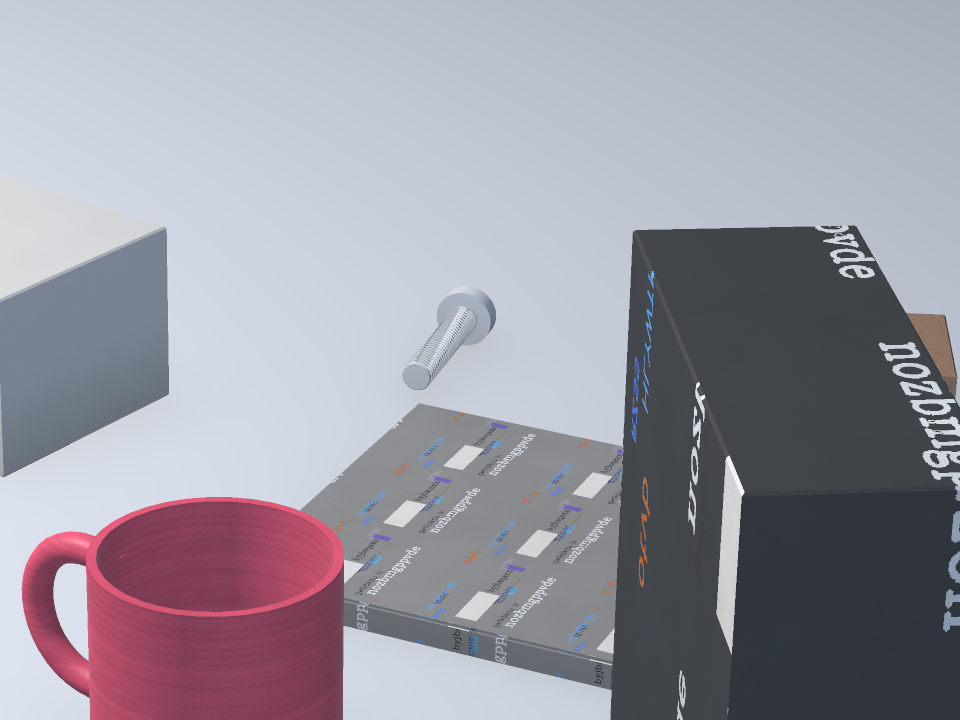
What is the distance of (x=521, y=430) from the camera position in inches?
49.75

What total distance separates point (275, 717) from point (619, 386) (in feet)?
1.17

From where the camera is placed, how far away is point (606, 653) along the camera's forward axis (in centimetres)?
111.0

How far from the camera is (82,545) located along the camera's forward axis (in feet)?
3.42

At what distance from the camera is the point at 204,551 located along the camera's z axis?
1057 mm

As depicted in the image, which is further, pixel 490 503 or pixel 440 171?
pixel 440 171

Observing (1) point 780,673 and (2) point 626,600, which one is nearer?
(1) point 780,673

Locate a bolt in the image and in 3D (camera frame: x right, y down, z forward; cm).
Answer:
(454, 330), at (-1.0, -1.2, 133.3)

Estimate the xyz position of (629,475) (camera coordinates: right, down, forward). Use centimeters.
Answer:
(4.2, 3.2, 94.4)

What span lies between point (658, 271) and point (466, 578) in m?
0.28

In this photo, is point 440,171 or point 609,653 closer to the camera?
point 609,653

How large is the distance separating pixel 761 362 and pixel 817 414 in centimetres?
3.2

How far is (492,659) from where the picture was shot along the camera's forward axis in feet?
3.69

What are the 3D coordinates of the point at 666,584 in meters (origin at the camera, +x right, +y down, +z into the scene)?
(0.049, 0.059, 0.886)

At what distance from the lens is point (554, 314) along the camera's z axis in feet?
4.56

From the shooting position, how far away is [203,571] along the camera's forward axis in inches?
41.74

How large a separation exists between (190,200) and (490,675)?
17.28 inches

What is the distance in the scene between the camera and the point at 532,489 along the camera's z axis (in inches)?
47.98
